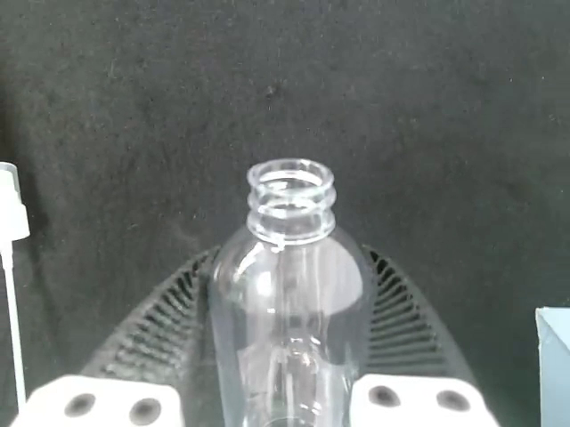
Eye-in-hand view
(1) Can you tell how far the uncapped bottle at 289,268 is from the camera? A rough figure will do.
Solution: ~4 inches.
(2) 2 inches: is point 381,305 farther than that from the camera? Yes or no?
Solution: Yes.
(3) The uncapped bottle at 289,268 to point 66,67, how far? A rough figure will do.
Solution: ~8 inches.
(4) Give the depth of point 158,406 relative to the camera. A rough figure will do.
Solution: ~3 inches.
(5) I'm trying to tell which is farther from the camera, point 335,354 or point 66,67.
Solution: Point 66,67.
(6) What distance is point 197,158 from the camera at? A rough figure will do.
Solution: ~9 inches.
